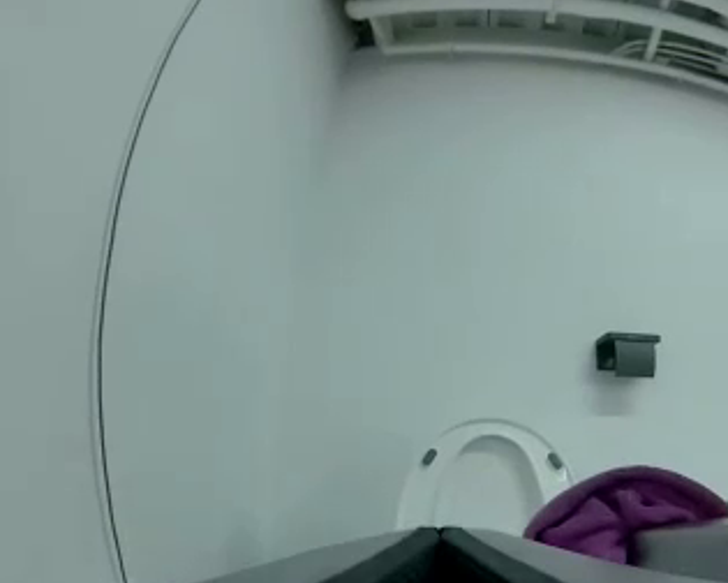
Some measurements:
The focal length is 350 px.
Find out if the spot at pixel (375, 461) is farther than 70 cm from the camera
yes
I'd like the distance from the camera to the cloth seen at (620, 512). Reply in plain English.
Maybe 12.0 cm.
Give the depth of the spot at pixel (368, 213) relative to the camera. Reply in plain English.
The depth is 128.7 cm.
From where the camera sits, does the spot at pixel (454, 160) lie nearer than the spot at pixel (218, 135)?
no
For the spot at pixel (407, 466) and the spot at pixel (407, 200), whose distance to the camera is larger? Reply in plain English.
I'd go with the spot at pixel (407, 200).
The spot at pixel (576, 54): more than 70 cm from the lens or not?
yes
